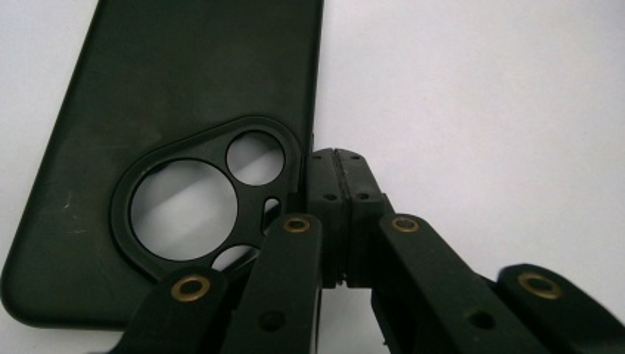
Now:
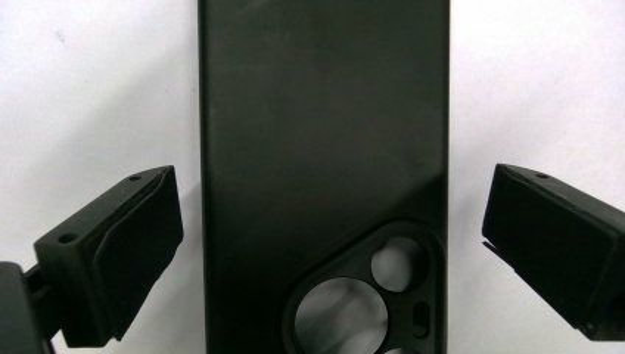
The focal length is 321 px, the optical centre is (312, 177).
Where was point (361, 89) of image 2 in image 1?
[245, 16]
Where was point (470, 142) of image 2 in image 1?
[339, 88]
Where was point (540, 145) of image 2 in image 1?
[398, 102]
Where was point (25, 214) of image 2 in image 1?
out of view
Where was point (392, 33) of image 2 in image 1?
out of view
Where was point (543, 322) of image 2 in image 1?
hidden
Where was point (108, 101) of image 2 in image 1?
out of view
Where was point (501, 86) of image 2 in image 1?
[366, 54]
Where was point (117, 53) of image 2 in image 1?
out of view
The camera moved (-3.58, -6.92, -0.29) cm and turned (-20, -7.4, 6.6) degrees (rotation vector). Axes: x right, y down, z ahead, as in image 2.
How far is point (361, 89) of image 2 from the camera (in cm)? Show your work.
Same point in image 1: (245, 16)
Lens distortion: small
Corrected for the turn = (245, 16) rotated by (20, 7.4, -6.6) degrees = (245, -145)
Disparity in y = -145 - 89 = -234 px
Pixels from centre = -145 - 177 = -322 px
Depth = (focal length * move down - pixels from centre * move ahead) / disparity = (321 * (-6.92) - (-322) * (-0.29)) / (-234) = (-2221.32 - 93.38) / (-234) = -2314.7 / (-234) = 9.9 cm
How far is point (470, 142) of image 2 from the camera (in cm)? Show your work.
Same point in image 1: (339, 88)
Lens distortion: small
Corrected for the turn = (339, 88) rotated by (20, 7.4, -6.6) degrees = (371, -61)
Disparity in y = -61 - 142 = -203 px
Pixels from centre = -61 - 177 = -238 px
Depth = (focal length * move down - pixels from centre * move ahead) / disparity = (321 * (-6.92) - (-238) * (-0.29)) / (-203) = (-2221.32 - 69.02) / (-203) = -2290.34 / (-203) = 11.3 cm
